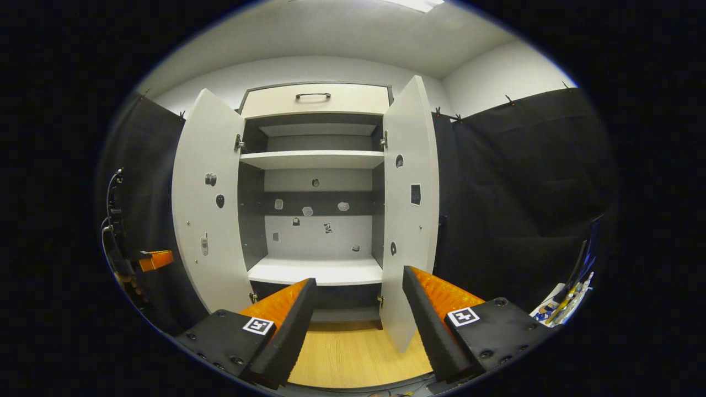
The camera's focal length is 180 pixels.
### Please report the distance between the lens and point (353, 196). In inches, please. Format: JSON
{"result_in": 14.6}

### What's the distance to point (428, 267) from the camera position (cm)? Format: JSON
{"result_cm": 12.8}

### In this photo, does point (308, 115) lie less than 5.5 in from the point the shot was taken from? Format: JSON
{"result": false}

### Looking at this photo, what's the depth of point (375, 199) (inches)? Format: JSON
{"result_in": 13.4}

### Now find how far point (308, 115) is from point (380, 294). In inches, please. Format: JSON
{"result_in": 13.5}

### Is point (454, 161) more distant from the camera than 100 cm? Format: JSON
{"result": false}

